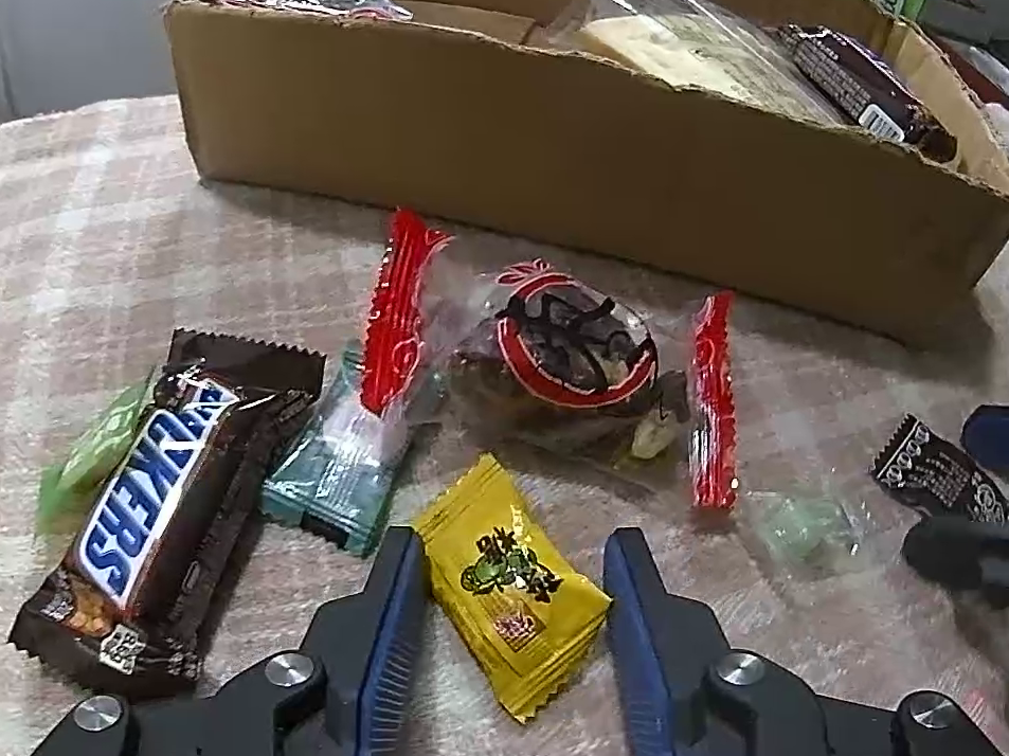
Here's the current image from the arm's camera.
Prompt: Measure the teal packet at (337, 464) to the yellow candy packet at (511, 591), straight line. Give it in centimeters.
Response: 5 centimeters.

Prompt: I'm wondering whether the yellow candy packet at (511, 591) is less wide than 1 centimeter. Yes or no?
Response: No.

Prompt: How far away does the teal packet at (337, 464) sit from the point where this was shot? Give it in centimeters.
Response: 13 centimeters.

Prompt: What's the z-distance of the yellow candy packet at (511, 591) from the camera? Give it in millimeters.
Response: 116 millimeters.

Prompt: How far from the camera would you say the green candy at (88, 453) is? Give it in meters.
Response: 0.11 meters.

